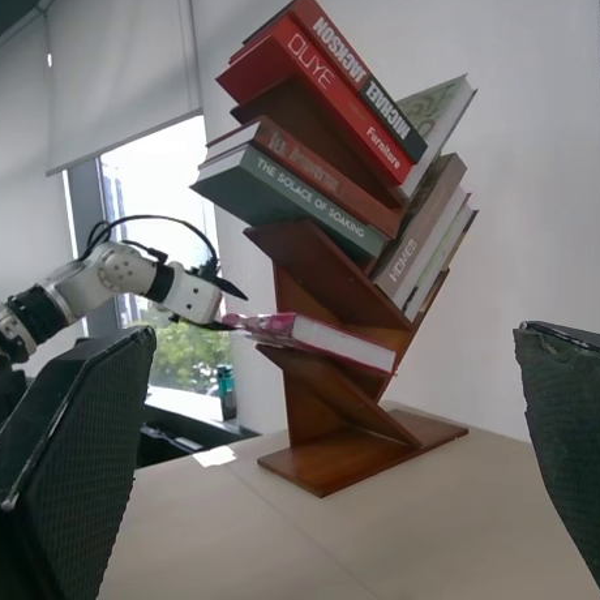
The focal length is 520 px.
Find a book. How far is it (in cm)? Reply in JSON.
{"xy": [300, 333], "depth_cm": 53.2}
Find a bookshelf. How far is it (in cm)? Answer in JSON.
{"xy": [333, 419], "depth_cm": 81.4}
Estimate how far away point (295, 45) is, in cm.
50.7
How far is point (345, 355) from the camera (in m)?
0.565
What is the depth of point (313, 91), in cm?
53.2
